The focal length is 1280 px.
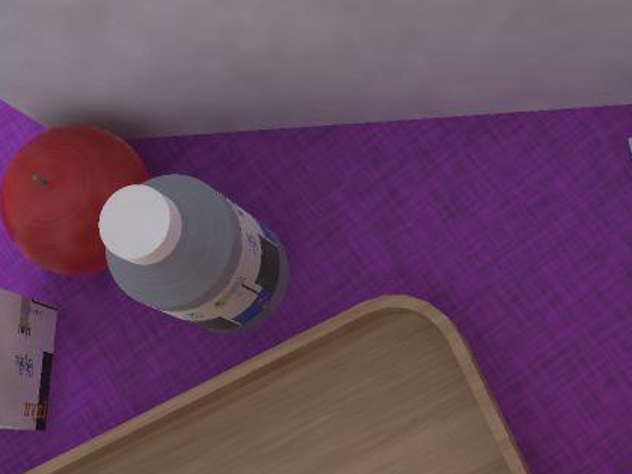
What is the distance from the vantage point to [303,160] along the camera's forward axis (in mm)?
627

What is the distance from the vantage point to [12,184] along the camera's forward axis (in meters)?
0.59

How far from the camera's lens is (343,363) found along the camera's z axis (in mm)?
598

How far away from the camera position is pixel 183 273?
0.53 metres

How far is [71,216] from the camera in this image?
0.58 meters

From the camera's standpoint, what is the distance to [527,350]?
58.1cm

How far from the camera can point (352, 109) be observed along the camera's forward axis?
60.2 cm

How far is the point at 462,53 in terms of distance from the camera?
52.7 cm

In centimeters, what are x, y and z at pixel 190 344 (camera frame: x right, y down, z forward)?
(-6.0, 5.2, 62.3)

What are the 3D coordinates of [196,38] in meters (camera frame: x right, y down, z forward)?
(-0.048, -0.079, 0.512)

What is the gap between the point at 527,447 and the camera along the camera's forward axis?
0.57 meters
